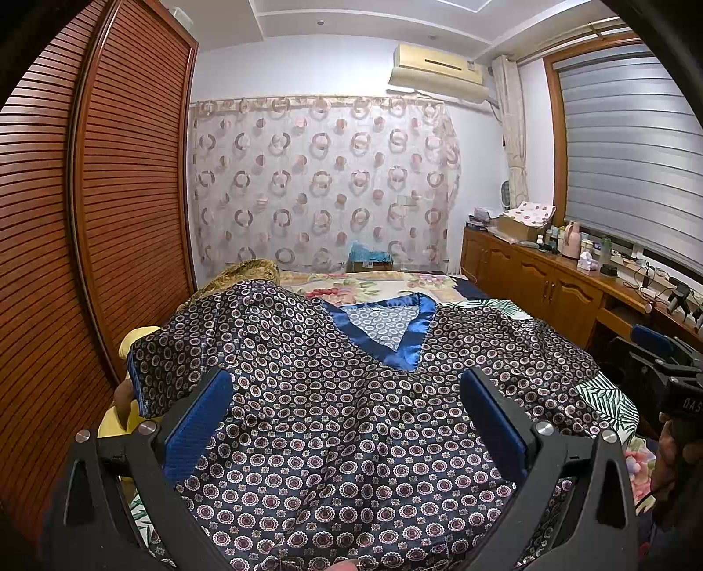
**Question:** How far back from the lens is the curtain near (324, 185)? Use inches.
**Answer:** 80.0 in.

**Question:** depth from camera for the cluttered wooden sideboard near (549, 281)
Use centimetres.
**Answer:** 126.2 cm.

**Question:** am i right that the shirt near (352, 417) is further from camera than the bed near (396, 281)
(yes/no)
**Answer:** No.

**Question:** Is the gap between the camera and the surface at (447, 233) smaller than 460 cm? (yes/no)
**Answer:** Yes.

